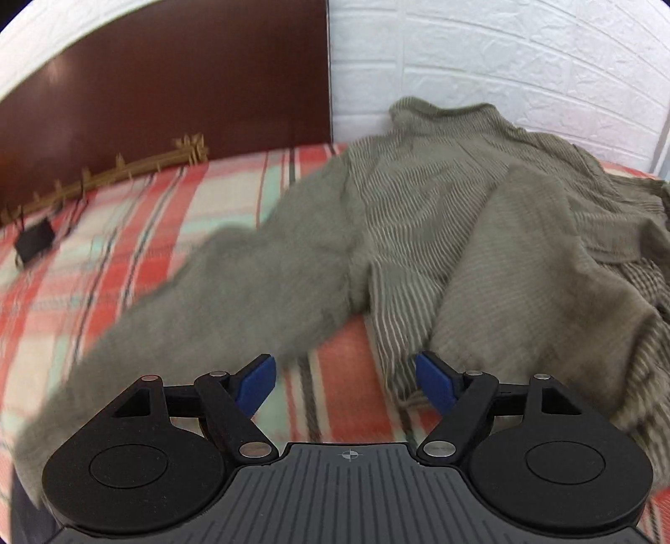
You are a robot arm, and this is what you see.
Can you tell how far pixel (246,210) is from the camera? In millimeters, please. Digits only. 289
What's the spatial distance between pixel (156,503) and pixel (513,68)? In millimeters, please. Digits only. 543
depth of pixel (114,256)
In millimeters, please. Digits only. 256
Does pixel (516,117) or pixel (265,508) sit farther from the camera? pixel (516,117)
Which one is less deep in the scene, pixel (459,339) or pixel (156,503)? pixel (156,503)
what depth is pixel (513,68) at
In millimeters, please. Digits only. 335
